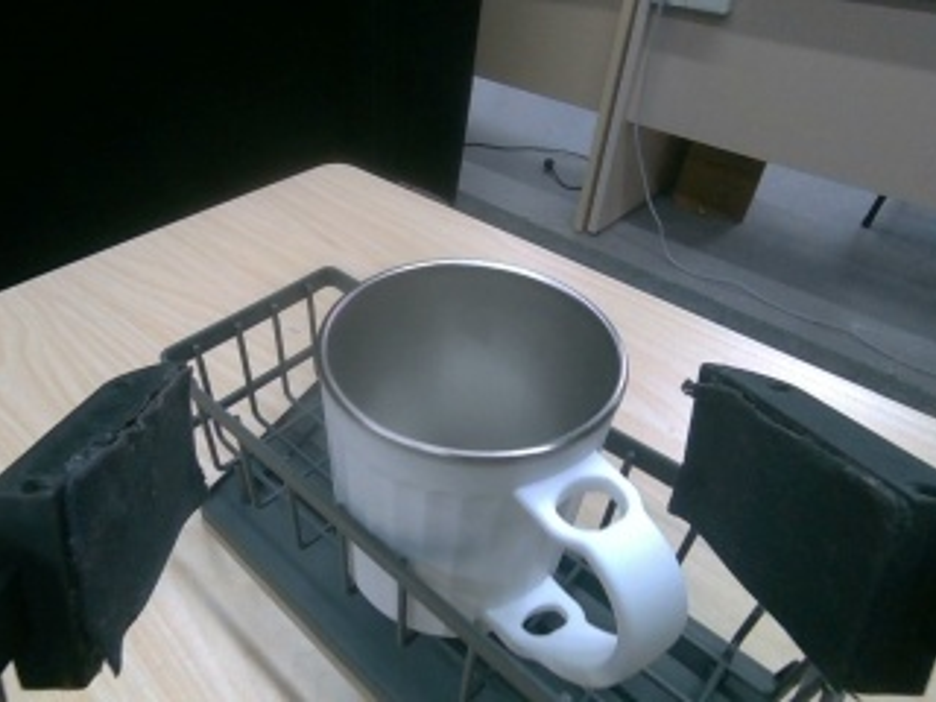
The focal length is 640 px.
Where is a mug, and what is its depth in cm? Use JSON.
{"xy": [472, 358], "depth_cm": 22.8}
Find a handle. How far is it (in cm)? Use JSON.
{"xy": [589, 653], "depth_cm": 17.0}
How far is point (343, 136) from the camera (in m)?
1.248
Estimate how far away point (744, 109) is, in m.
1.367
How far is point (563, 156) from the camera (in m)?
2.188
